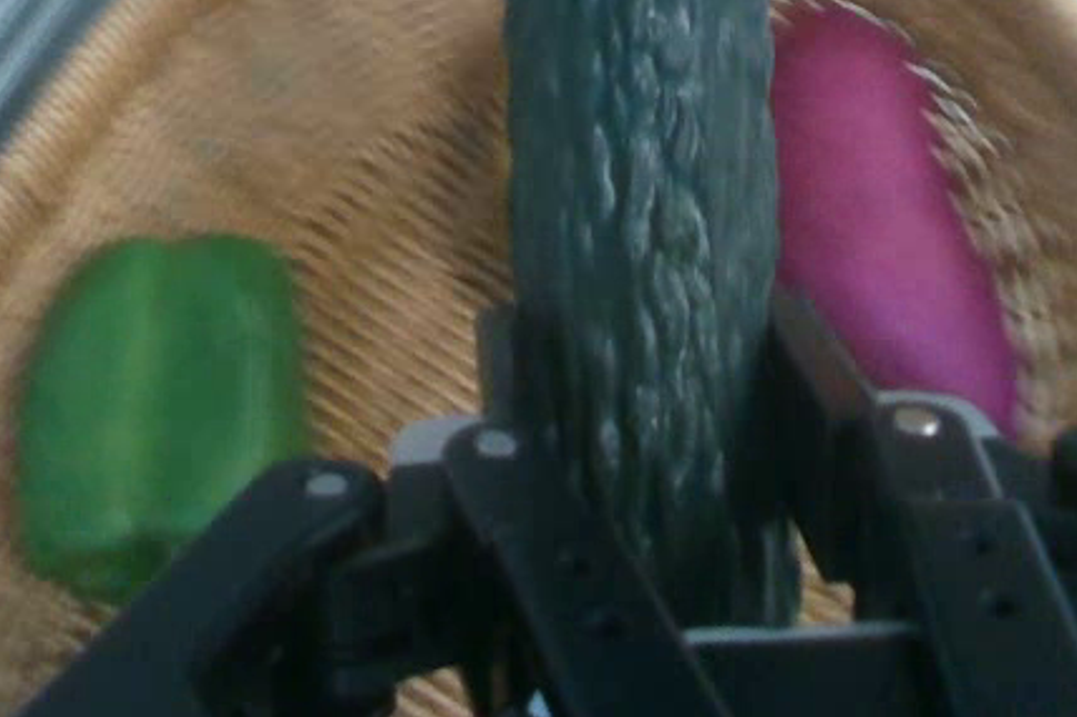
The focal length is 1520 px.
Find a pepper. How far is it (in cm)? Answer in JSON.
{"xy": [162, 401], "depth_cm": 33.7}
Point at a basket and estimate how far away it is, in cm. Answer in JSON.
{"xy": [290, 86], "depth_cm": 38.0}
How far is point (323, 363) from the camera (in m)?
0.37
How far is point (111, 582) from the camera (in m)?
0.34
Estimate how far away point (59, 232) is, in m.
0.37
